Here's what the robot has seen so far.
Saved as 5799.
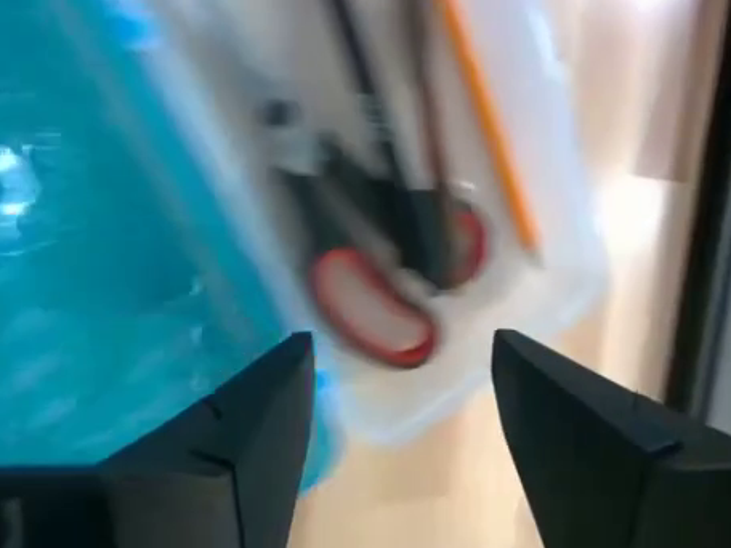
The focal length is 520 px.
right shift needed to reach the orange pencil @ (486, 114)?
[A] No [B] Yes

[B] Yes

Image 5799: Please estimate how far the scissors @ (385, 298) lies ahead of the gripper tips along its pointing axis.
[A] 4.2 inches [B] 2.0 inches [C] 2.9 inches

[A] 4.2 inches

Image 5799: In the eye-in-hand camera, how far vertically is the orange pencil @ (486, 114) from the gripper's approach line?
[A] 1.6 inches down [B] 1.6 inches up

[B] 1.6 inches up

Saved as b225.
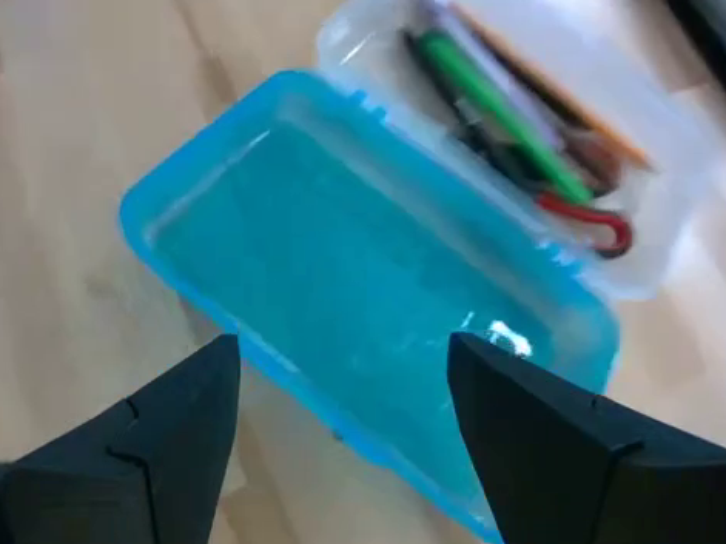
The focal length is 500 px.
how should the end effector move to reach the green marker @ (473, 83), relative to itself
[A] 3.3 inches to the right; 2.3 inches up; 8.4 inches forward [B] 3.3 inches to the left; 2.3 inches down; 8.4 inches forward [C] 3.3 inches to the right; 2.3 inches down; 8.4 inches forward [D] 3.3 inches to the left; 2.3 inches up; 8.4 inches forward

[A] 3.3 inches to the right; 2.3 inches up; 8.4 inches forward

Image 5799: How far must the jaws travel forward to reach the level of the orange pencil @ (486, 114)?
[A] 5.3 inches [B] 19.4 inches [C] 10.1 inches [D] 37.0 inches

[A] 5.3 inches

